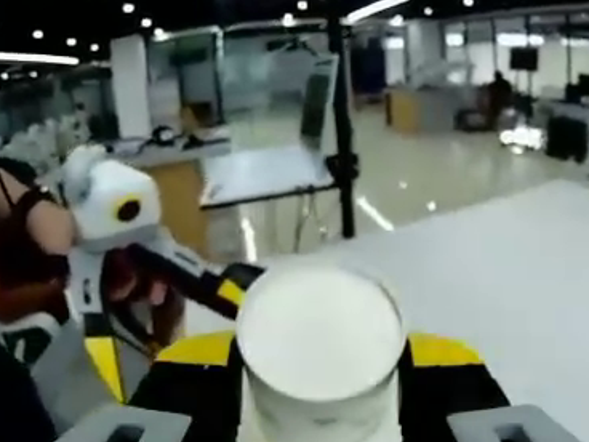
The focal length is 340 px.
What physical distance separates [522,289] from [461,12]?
6.410 meters

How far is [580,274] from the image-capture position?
47.9 centimetres

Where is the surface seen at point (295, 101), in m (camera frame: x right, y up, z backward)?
(0.002, 2.353, -6.450)

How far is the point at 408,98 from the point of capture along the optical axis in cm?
490.7

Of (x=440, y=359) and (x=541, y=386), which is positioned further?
(x=541, y=386)

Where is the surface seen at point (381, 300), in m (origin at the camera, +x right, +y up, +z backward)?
(0.027, -0.025, -0.103)

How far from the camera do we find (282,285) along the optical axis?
106 mm

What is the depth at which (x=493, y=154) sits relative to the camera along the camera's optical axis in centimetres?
400.4

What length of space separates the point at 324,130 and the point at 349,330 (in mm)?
569

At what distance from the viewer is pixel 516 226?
2.282 feet

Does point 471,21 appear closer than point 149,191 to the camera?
No

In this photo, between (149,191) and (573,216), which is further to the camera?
(573,216)

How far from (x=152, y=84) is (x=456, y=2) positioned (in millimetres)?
6352

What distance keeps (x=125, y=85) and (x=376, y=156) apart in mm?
5404

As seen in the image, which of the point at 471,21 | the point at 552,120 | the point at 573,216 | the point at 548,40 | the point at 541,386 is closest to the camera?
the point at 541,386

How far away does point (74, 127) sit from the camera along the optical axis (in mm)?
5969

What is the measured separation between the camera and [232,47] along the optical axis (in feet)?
19.863

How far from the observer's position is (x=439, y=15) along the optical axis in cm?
499.2

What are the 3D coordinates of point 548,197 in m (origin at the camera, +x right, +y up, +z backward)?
(0.752, 0.049, -0.808)

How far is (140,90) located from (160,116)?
0.745 meters

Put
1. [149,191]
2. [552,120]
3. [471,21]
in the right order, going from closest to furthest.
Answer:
[149,191]
[552,120]
[471,21]

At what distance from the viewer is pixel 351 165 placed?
2.673ft

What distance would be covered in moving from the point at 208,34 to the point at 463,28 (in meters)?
4.974
